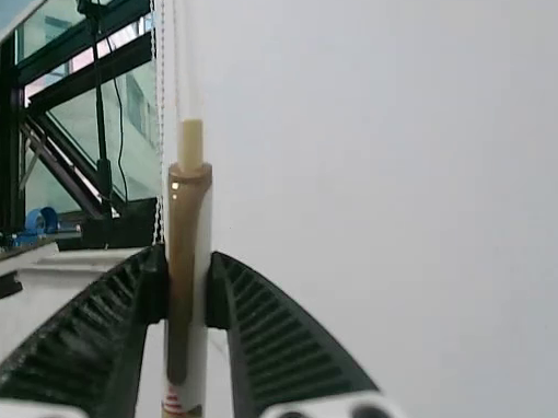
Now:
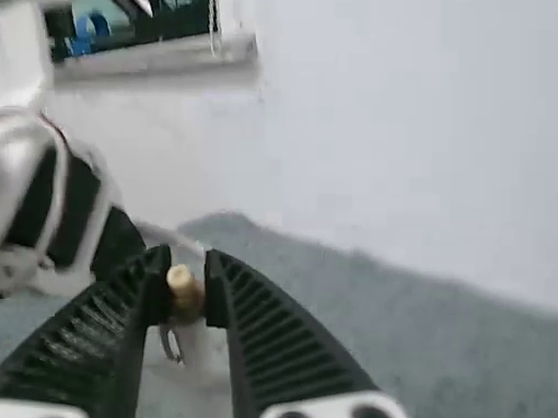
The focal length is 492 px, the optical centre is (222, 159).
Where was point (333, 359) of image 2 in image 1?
on the gripper
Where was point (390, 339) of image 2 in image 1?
out of view
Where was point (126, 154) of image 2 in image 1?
hidden
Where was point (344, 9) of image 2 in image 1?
[274, 239]
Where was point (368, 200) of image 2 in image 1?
out of view
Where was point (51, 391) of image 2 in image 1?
on the gripper
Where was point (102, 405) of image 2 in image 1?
on the gripper
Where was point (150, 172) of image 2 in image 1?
hidden
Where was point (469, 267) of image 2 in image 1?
out of view
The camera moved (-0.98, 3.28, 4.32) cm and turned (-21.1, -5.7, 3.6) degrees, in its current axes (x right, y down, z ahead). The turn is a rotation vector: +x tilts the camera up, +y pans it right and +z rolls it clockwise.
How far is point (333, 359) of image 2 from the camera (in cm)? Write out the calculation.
Same point in image 1: it moves with the camera, so can't triangulate
Depth by eye ≈ 8.7 cm
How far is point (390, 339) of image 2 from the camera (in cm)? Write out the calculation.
Same point in image 1: out of view, so can't triangulate
Depth by eye ≈ 42.5 cm
